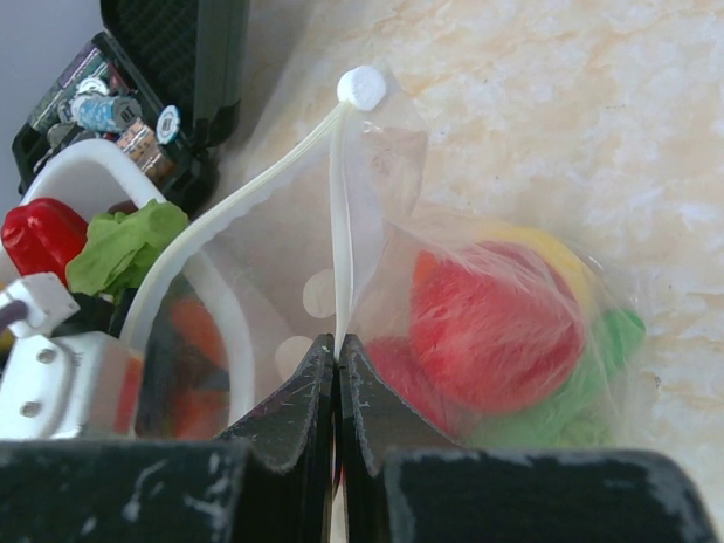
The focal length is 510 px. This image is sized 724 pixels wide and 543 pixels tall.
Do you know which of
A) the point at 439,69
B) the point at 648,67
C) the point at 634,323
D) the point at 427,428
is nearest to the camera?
the point at 427,428

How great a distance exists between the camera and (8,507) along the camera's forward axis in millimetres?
30

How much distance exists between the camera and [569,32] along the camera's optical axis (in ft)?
1.304

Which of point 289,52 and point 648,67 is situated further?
point 289,52

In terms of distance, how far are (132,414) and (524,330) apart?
167 mm

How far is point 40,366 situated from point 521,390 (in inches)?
7.58

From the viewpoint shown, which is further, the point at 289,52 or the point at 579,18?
the point at 289,52

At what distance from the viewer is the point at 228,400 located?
0.257 m

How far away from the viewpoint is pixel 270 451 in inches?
2.76

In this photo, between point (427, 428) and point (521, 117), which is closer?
point (427, 428)

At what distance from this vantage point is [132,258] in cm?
25.2

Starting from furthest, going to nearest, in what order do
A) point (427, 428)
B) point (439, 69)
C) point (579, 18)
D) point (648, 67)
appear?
point (439, 69) → point (579, 18) → point (648, 67) → point (427, 428)

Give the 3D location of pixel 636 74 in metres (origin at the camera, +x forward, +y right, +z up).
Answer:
(0.362, 0.196, 0.141)

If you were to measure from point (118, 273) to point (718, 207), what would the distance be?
13.98 inches

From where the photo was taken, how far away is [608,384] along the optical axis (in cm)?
30.8

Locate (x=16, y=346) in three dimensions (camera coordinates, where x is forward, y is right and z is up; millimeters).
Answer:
(190, -132, -29)

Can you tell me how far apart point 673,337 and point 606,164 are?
0.411 feet

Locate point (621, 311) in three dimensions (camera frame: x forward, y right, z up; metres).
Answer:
(0.315, 0.161, -0.025)

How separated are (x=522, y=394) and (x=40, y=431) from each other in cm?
18.9

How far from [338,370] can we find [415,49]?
1.365 ft

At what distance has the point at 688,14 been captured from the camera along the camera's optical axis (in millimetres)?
358

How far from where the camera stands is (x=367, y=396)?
3.83 inches

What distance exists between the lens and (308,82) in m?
0.518
